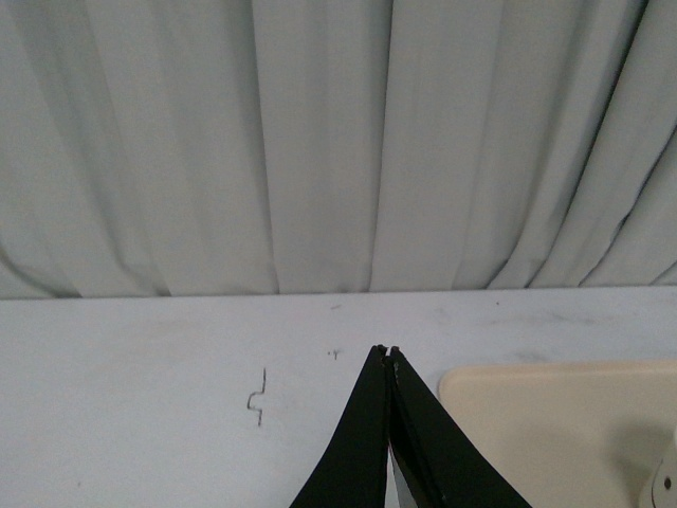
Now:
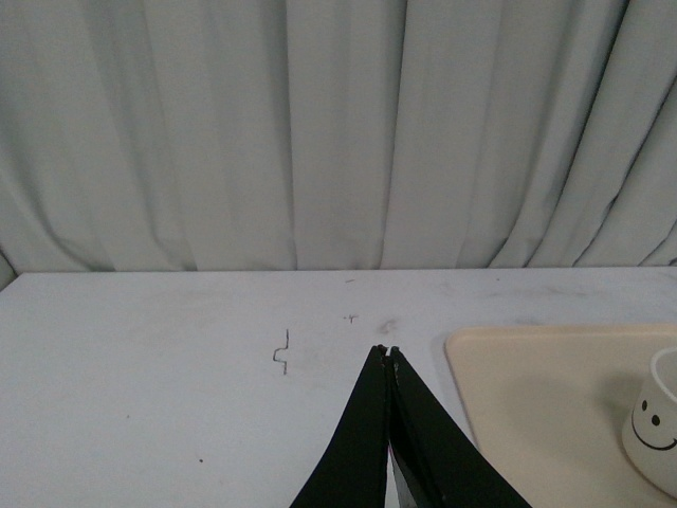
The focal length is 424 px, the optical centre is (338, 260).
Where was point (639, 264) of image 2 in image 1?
[651, 282]
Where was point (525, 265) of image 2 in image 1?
[527, 285]
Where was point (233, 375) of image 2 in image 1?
[201, 426]
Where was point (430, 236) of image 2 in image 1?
[423, 258]
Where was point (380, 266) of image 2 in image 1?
[369, 289]
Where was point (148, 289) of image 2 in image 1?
[115, 319]
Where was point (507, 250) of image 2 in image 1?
[507, 271]
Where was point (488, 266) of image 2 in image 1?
[486, 287]
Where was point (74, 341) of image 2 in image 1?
[28, 384]
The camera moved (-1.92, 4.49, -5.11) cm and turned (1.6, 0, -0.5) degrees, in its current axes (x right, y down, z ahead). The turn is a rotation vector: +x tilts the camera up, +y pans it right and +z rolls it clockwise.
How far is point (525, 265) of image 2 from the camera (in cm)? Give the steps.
Match in image 1: (527, 285)
Lens distortion: small
Corrected for the turn = (527, 285) rotated by (-1.6, 0, 0.5) degrees = (527, 299)
Parallax in y = 299 - 265 = 34 px
Pixels from centre = 299 - 260 = 39 px
Depth = (focal length × move down - pixels from centre × move ahead) / parallax = (424 × 4.49 - 39 × (-5.11)) / 34 = (1903.76 - (-199.29)) / 34 = 2103.05 / 34 = 61.9 cm
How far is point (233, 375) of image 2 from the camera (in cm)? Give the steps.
Match in image 1: (201, 426)
Lens distortion: small
Corrected for the turn = (201, 426) rotated by (-1.6, 0, 0.5) degrees = (198, 439)
Parallax in y = 439 - 375 = 64 px
Pixels from centre = 439 - 260 = 179 px
Depth = (focal length × move down - pixels from centre × move ahead) / parallax = (424 × 4.49 - 179 × (-5.11)) / 64 = (1903.76 - (-914.69)) / 64 = 2818.45 / 64 = 44.0 cm
